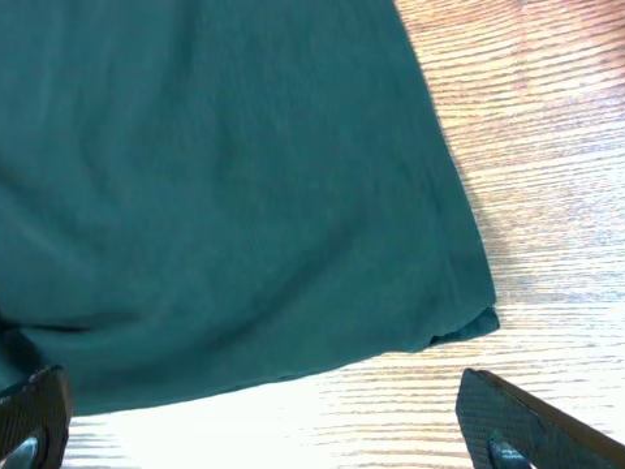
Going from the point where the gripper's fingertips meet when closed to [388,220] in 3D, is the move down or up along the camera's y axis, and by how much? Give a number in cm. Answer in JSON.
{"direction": "up", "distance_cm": 4.2}

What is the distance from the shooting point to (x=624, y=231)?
20.8cm

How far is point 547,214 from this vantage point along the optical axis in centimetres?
21.3

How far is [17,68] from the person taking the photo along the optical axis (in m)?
0.269

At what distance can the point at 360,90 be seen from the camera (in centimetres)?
22.4

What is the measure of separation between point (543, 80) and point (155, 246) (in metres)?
0.229

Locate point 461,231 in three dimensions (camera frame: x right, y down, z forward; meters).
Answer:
(0.075, -0.002, 0.221)

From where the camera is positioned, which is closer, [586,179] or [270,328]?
[586,179]

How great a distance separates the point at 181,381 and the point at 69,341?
8.9cm

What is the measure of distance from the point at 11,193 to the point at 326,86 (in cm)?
23.5

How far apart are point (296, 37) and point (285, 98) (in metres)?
0.033

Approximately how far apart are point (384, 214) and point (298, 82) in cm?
8.5

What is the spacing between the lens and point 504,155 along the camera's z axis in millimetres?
214

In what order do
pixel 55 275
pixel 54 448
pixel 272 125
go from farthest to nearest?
pixel 55 275
pixel 272 125
pixel 54 448

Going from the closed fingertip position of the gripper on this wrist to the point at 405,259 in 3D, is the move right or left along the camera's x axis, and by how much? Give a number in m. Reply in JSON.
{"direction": "right", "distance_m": 0.058}

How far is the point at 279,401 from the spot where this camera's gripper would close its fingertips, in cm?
17.6

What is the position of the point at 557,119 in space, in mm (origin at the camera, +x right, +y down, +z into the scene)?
(114, -54, 207)

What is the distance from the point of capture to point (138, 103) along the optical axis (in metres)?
0.253

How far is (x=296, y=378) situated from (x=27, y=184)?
22.7cm

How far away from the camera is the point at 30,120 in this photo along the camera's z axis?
272 mm

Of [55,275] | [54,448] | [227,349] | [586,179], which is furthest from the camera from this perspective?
[55,275]

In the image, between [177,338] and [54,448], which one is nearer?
[54,448]

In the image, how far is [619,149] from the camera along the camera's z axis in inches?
8.02

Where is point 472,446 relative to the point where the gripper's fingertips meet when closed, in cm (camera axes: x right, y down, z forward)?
(4.3, 1.1, 0.0)

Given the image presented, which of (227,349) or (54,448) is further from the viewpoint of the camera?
(227,349)

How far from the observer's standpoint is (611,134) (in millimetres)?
204

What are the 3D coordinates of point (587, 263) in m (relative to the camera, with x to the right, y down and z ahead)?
(0.130, 0.014, 0.212)
